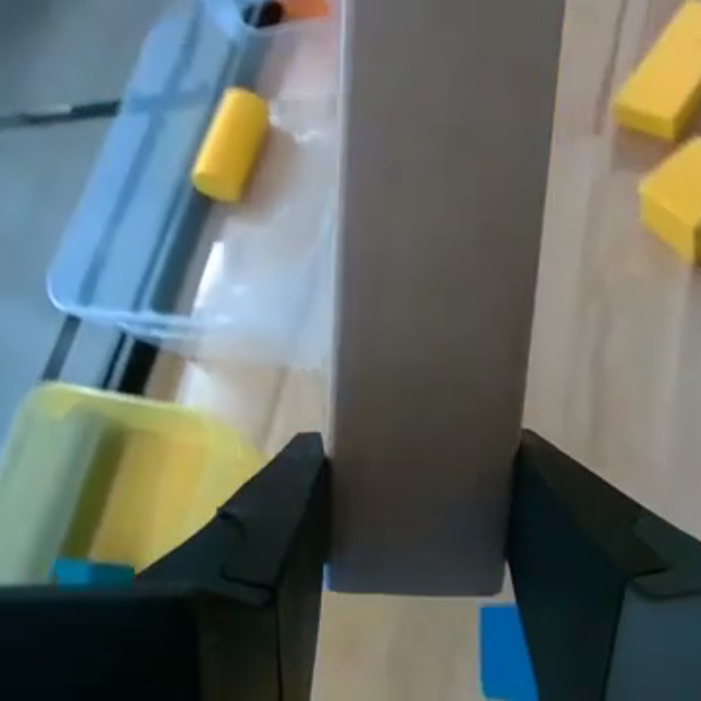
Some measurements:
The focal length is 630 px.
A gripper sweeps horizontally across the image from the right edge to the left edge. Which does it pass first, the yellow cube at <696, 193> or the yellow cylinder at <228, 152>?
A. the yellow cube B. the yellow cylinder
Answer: A
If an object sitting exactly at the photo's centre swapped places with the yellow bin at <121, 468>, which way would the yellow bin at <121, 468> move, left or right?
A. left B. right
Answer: B
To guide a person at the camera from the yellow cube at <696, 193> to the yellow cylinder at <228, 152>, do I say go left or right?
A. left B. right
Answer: A
